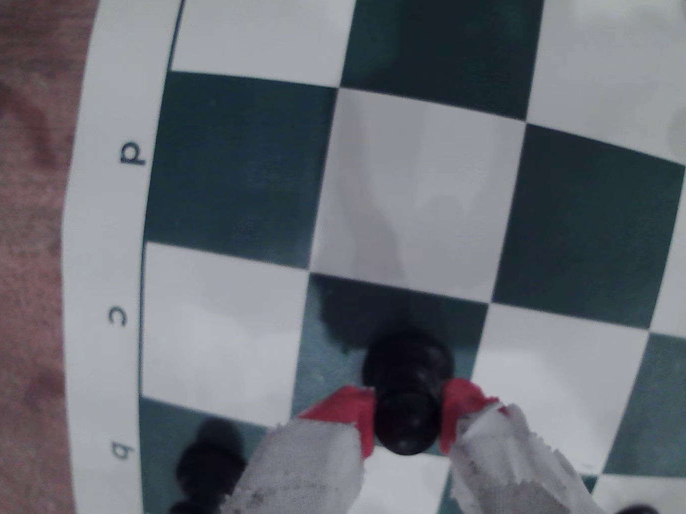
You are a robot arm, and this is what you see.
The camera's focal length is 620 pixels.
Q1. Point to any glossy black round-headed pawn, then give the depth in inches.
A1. [406, 393], 4.3 inches

